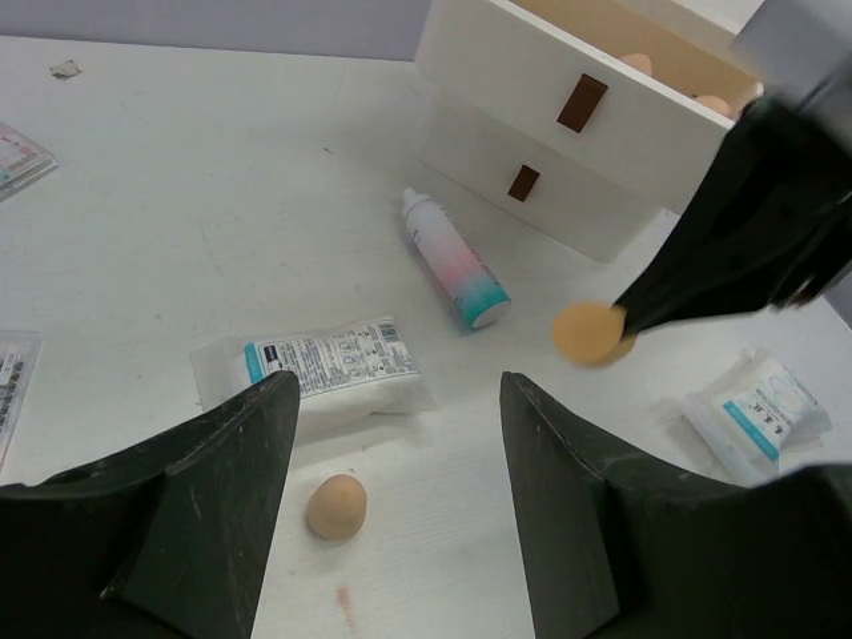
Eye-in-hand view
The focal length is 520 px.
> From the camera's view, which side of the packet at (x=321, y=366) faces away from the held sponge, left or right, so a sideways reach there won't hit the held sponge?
left
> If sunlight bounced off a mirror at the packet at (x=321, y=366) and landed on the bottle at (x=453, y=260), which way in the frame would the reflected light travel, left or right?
right
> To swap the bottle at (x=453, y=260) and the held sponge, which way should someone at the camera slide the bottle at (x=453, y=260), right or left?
right
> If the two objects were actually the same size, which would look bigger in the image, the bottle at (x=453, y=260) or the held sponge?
the held sponge
